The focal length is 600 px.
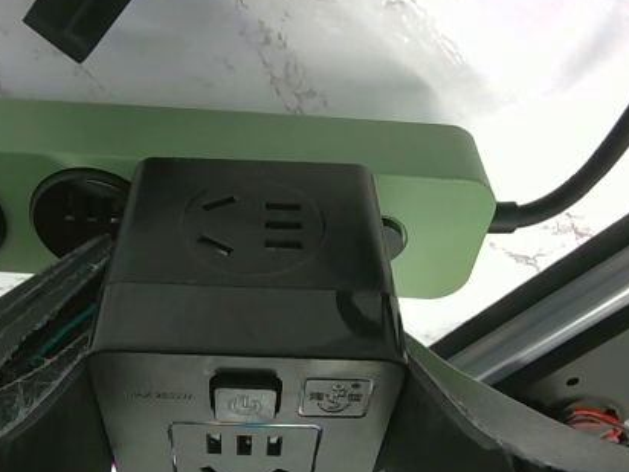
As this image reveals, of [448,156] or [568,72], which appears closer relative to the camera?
[448,156]

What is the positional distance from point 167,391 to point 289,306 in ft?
0.093

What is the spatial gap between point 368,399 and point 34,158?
10.5 cm

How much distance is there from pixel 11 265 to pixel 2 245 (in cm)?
1.0

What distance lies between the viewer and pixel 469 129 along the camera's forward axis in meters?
0.214

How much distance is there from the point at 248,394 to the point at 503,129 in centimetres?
14.7

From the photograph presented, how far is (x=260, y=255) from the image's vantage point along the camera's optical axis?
0.124m

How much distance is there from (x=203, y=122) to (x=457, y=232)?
0.080 meters

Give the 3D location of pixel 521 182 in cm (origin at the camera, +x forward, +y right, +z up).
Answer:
(23.2, 7.7, 2.0)

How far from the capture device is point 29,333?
13.5 cm

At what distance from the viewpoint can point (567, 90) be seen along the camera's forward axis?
21.1cm

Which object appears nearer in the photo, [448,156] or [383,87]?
[448,156]

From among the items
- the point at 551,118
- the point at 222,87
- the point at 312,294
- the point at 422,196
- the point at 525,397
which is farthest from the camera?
the point at 525,397

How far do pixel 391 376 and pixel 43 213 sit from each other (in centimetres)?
10.3

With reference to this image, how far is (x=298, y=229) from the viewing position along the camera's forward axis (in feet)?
0.427

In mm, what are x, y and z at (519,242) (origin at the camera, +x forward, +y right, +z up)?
(251, 83, -3)

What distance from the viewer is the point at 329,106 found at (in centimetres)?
20.1

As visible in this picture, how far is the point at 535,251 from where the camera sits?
0.255 meters

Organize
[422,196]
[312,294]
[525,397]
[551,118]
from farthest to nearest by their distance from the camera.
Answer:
[525,397] → [551,118] → [422,196] → [312,294]

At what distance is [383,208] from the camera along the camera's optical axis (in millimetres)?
170

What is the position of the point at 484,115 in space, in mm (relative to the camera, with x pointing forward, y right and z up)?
(212, 58, 41)

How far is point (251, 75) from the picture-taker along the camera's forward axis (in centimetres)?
19.0

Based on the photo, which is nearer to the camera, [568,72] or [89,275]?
[89,275]
